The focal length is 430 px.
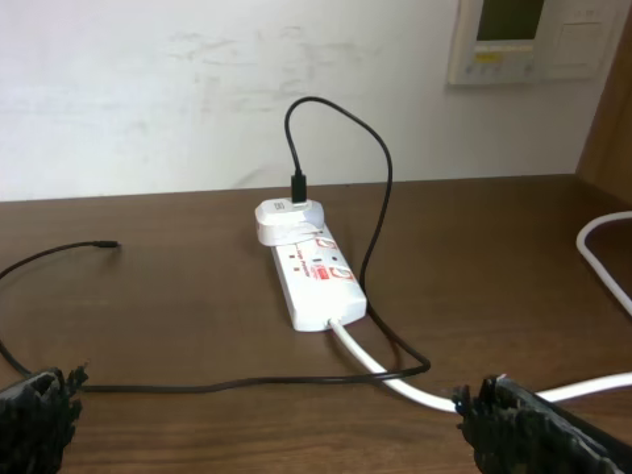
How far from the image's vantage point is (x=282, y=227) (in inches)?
16.82

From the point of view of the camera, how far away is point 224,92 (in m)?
0.554

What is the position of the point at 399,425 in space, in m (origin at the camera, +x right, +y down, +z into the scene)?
(0.055, 0.126, 0.292)

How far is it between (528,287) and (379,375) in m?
0.209

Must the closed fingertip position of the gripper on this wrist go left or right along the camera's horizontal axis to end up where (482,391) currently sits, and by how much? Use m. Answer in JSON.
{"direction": "right", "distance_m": 0.046}

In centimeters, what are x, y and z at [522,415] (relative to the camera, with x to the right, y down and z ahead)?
(3.7, 3.2, 8.1)

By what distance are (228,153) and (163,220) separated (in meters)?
0.136

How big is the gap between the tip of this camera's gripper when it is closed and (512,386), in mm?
49

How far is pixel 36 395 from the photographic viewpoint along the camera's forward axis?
3.05 inches

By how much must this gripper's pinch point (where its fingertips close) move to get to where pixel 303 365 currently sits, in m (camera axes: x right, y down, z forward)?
(-0.001, 0.065, 0.238)

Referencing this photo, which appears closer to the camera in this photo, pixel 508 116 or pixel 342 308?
pixel 342 308

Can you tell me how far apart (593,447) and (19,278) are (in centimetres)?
48.8

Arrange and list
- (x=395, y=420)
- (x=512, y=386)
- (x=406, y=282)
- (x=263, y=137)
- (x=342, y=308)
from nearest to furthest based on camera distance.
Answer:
(x=512, y=386) < (x=395, y=420) < (x=342, y=308) < (x=406, y=282) < (x=263, y=137)

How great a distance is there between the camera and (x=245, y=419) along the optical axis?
0.288 meters

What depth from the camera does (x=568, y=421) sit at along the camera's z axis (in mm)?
73

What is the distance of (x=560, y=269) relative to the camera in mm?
469

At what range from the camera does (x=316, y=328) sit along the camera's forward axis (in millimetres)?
364

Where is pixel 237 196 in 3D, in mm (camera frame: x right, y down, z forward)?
(-111, -56, 596)

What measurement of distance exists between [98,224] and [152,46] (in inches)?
9.11

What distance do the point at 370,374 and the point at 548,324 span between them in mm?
178

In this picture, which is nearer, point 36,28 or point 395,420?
point 395,420

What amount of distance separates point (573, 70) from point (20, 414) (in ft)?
2.381

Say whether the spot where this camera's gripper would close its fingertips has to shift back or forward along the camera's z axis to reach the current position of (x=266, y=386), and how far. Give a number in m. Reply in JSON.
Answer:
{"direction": "forward", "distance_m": 0.218}

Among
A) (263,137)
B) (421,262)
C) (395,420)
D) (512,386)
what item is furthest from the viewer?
(263,137)

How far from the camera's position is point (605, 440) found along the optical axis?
68 millimetres

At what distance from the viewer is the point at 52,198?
57.7 centimetres
